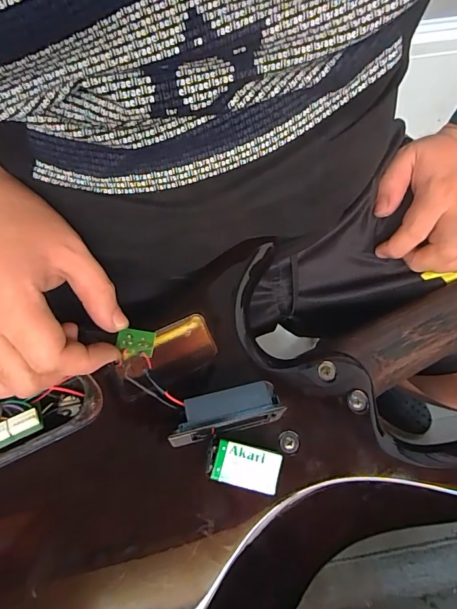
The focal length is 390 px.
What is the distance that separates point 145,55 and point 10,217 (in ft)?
0.422

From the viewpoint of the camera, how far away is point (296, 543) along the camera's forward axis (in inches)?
10.96

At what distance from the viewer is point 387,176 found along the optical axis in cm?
36.8

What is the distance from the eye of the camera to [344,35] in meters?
0.203

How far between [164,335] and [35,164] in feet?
0.490

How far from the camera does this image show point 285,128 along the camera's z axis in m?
0.244

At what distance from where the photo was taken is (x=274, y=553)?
275mm

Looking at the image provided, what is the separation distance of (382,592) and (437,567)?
0.125 meters

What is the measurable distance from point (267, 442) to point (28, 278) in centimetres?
19.3

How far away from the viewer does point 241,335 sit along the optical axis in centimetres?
30.7

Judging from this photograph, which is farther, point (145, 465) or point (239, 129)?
point (145, 465)

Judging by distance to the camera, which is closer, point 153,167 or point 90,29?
point 90,29

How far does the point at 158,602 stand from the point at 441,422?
33.91 inches

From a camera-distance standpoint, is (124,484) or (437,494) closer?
(437,494)

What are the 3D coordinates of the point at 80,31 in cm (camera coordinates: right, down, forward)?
(-7.1, -13.1, 18.9)

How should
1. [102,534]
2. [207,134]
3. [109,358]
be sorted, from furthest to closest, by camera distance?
[102,534]
[109,358]
[207,134]

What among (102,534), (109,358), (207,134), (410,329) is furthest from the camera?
(102,534)

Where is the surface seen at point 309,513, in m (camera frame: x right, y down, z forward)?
(0.057, 0.148, 0.279)

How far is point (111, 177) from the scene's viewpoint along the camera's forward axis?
24.8 cm

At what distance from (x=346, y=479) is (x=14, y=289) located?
25.5 centimetres

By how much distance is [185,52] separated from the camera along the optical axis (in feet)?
0.682

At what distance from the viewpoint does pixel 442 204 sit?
348 mm

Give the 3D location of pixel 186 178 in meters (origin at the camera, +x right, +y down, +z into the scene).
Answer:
(-0.026, -0.079, 0.249)
